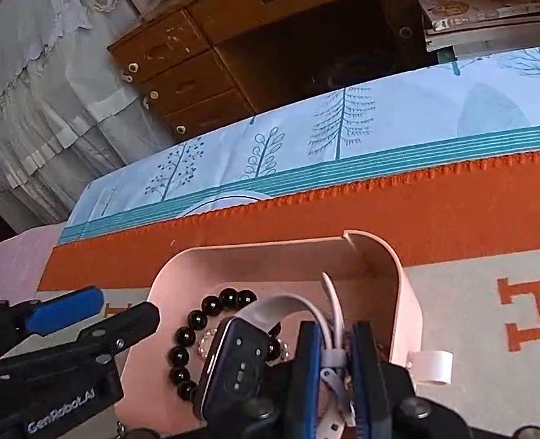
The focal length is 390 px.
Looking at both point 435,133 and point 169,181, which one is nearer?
point 435,133

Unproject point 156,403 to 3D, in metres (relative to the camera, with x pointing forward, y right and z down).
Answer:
(0.241, -0.084, 0.126)

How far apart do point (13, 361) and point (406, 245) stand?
0.743ft

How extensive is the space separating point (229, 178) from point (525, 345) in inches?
11.73

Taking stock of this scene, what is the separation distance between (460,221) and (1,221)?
2.757m

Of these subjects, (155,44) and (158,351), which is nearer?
(158,351)

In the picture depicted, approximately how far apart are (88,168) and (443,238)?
1.527m

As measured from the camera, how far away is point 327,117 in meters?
0.362

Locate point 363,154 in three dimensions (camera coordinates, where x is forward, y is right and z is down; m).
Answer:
(0.304, 0.076, -0.054)

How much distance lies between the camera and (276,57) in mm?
1263

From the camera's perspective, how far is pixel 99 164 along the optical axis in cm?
141.5

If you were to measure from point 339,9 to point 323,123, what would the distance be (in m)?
0.870

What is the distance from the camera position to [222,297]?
0.269m

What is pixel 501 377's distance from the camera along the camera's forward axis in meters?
0.156

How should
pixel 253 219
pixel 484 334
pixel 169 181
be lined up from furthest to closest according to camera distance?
pixel 169 181
pixel 253 219
pixel 484 334

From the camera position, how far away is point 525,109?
246mm

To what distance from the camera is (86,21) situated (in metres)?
1.127

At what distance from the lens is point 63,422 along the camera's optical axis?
0.115 meters

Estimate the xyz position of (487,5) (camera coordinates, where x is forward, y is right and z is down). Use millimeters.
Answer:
(536, 374, -397)

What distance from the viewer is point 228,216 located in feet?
1.114

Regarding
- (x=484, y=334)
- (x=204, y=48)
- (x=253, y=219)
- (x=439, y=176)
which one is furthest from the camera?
(x=204, y=48)

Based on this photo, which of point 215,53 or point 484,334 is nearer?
point 484,334

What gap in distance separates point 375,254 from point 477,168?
109 millimetres
